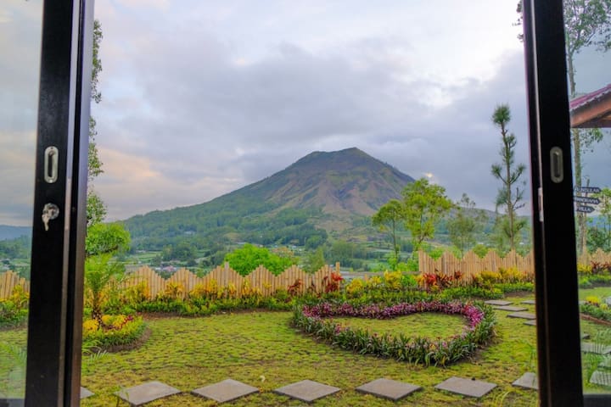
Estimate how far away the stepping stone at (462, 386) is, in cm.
276.2
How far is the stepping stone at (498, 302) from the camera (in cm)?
612.9
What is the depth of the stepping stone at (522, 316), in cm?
514.5
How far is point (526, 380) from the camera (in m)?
2.78
